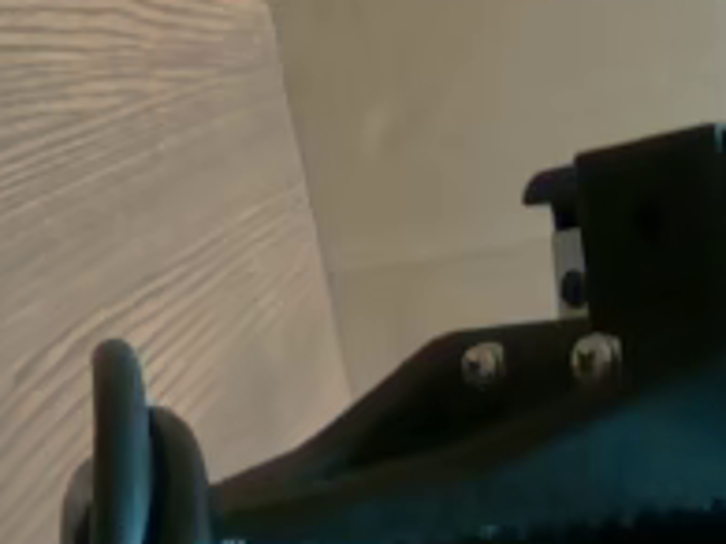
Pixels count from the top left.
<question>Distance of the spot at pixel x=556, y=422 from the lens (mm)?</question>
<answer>Its depth is about 145 mm.</answer>
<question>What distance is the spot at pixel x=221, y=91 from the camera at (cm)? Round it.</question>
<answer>Roughly 78 cm.</answer>
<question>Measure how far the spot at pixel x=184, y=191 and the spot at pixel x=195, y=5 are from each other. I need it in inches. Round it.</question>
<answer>About 5 in.</answer>
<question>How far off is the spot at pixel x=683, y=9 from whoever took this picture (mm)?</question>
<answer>Maybe 855 mm.</answer>
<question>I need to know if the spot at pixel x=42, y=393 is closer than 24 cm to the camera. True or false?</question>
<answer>False</answer>
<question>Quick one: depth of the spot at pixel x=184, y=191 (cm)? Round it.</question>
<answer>Its depth is about 69 cm.</answer>
